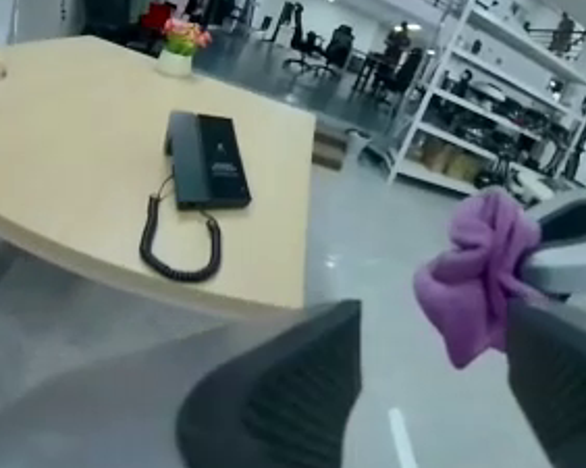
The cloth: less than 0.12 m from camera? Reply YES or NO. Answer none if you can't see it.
NO.

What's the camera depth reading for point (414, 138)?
Seen from the camera, point (414, 138) lies at a depth of 2.85 m.

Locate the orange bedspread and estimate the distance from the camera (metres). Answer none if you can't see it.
none

